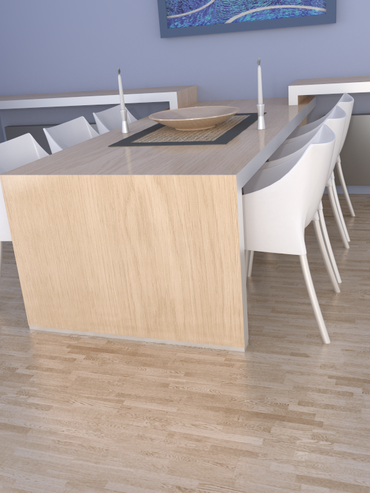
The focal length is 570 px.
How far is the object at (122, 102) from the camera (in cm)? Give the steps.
Opposite edges: (119, 68), (124, 133)
Physical size ≈ 35.6 cm
Size in pixels = √((124 − 119)² + (133 − 68)²) = 65 px
Depth = focal length × physical size / size in pixels = 570 × 35.6 / 65 = 312.2 cm
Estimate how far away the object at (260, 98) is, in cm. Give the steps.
Opposite edges: (260, 58), (261, 129)
Physical size ≈ 35.3 cm
Size in pixels = √((261 − 260)² + (129 − 58)²) = 71 px
Depth = focal length × physical size / size in pixels = 570 × 35.3 / 71 = 283.4 cm
